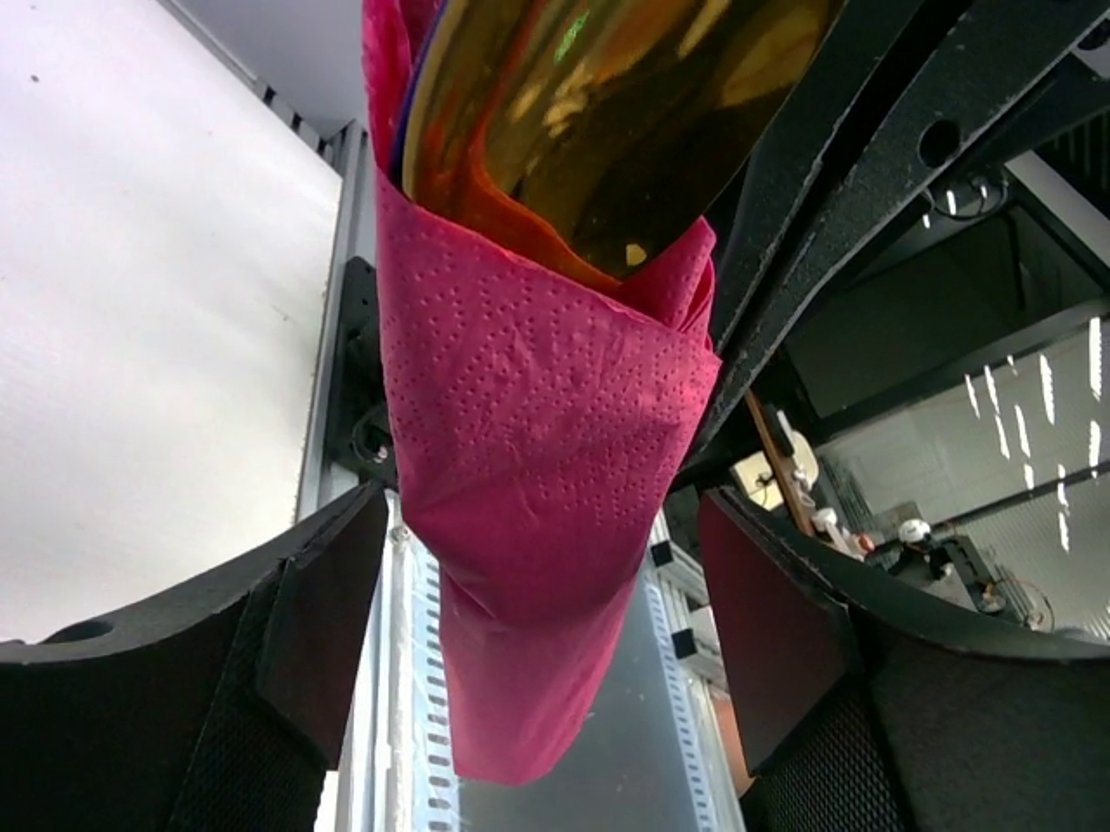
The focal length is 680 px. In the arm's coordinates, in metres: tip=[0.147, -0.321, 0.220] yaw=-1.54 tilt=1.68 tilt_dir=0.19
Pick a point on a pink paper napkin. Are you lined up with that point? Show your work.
Pink paper napkin: at (545, 397)
Spot straight below the gripper: (541, 503)
Offset right in the picture ~ -0.039 m
Offset up in the picture ~ -0.026 m, ignoring height (the point only appears above the landing spot because of the viewpoint)
Picture right, in the arm's axes = (cos(yaw), sin(yaw)) = (cos(-1.54), sin(-1.54)) = (0.031, -1.000)
Picture up, in the arm's axes = (-sin(yaw), cos(yaw)) = (1.000, 0.031)
Move = offset right * picture right + offset up * picture up = -0.039 * (0.031, -1.000) + (-0.026) * (1.000, 0.031) = (-0.027, 0.038) m
Target = tip + move = (0.147, -0.321) + (-0.027, 0.038) = (0.120, -0.283) m
Length of the move = sqrt((-0.027)**2 + 0.038**2) = 0.047 m
Lined up (within 0.02 m)? 0.047 >= 0.02, so no
